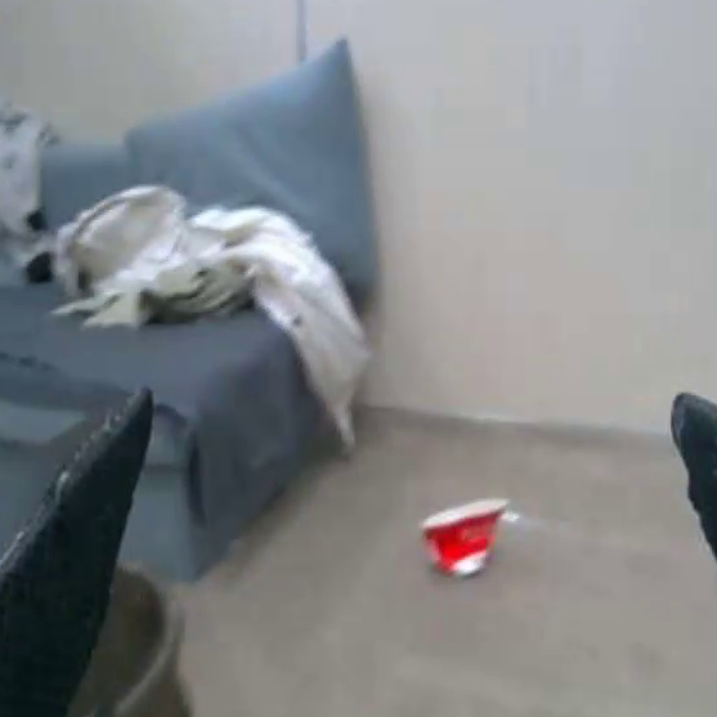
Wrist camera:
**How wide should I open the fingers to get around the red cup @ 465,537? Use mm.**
124mm.

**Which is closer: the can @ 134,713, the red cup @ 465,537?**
The can.

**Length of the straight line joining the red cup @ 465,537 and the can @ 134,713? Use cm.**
68.9cm.

